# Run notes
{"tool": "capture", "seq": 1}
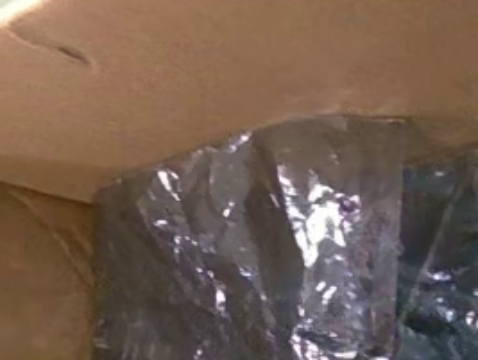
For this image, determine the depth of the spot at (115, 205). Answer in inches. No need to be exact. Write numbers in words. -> ten inches
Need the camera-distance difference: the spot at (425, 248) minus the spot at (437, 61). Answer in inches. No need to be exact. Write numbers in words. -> two inches
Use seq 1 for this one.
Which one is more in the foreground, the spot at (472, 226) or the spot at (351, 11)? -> the spot at (351, 11)
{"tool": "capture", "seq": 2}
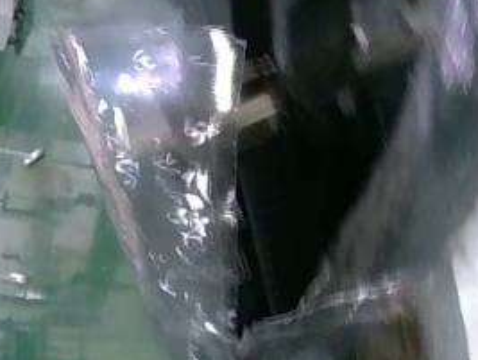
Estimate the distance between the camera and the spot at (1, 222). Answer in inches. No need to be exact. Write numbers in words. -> two hundred forty-two inches
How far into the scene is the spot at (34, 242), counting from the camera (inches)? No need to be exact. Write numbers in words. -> one hundred ninety-eight inches
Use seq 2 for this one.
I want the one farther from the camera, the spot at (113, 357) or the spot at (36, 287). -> the spot at (36, 287)
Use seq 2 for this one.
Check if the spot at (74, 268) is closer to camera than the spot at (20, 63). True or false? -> true
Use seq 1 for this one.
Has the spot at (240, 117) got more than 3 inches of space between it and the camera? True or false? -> true
